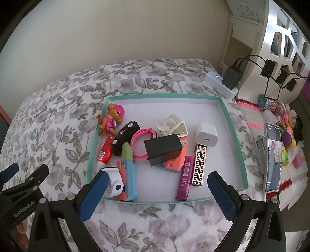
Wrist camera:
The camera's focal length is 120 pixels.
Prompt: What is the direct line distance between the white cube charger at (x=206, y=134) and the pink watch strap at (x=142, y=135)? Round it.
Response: 13 centimetres

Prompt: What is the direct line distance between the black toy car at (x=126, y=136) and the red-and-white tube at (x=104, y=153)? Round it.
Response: 5 centimetres

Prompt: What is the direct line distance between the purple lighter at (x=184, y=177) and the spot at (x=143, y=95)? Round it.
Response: 21 centimetres

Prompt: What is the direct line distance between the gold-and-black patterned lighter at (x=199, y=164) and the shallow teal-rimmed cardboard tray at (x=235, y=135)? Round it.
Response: 11 centimetres

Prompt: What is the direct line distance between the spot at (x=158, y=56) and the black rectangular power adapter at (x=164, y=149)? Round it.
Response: 49 centimetres

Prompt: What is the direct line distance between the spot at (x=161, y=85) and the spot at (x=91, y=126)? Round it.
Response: 23 centimetres

